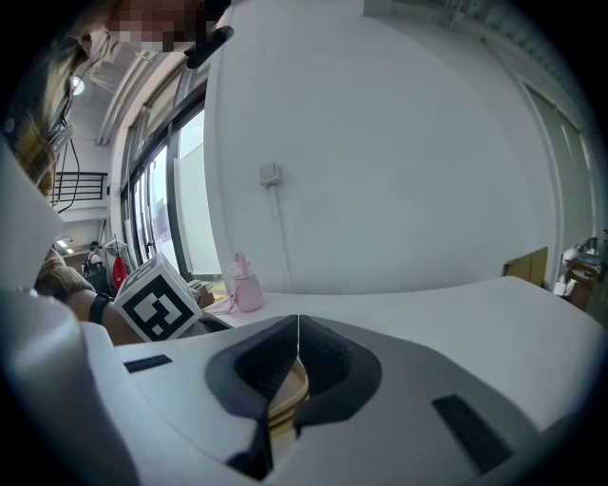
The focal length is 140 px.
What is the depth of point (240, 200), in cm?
62.1
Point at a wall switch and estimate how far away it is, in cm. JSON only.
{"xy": [269, 171], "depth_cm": 53.7}
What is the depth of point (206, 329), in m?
0.15
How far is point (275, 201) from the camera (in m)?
0.58
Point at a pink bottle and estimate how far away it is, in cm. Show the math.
Pixel: (248, 290)
Opposite edges: (233, 284), (257, 278)
Span in the image = √((257 - 233)² + (284 - 278)²) = 25 px
Real span ≈ 8.1 cm
Depth = focal length × real span / span in the image = 140 × 8.1 / 25 = 45.4 cm
